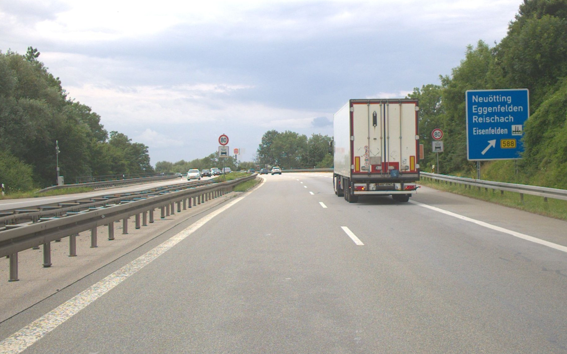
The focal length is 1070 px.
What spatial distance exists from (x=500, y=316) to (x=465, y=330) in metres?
0.96

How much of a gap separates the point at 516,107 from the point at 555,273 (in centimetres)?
4403

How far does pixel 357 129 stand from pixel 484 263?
74.5 ft

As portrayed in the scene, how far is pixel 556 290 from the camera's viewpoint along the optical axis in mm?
13174

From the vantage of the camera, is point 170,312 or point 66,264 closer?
point 170,312

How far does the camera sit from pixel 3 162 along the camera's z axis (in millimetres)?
79775

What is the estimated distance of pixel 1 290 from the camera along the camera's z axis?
1328 centimetres

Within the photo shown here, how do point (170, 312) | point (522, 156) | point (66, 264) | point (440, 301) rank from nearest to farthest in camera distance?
point (170, 312), point (440, 301), point (66, 264), point (522, 156)

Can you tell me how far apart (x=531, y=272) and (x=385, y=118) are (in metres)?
23.8

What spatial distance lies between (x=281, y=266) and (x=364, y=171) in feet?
75.0

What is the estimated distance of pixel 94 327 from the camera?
33.0 feet

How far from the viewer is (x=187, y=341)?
918cm

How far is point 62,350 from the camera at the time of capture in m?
8.73

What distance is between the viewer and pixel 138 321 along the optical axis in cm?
1042

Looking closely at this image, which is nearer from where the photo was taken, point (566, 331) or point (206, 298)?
point (566, 331)

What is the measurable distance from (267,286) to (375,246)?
21.6ft

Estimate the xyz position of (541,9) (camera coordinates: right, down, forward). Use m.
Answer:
(15.54, -10.02, 64.06)

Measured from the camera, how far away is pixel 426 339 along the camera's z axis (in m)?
9.40

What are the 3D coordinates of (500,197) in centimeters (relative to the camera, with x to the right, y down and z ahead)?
(852, 79, 4188)

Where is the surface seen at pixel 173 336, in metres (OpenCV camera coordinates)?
(-0.98, 1.41, 9.52)

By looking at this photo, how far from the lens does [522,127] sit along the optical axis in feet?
190

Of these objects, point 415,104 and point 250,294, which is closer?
point 250,294

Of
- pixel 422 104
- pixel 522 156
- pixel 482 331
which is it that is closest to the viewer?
pixel 482 331
